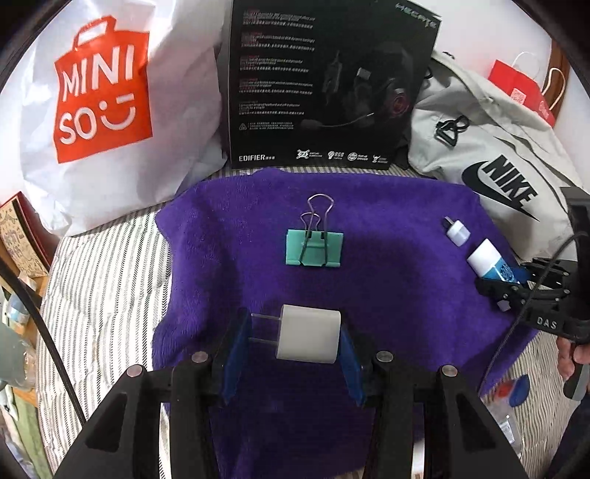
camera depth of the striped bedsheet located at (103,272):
150 mm.
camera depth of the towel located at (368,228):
198 mm.
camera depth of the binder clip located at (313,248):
164 mm.
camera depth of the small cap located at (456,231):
195 mm.
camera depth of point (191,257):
131 mm.
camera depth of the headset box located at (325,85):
169 mm.
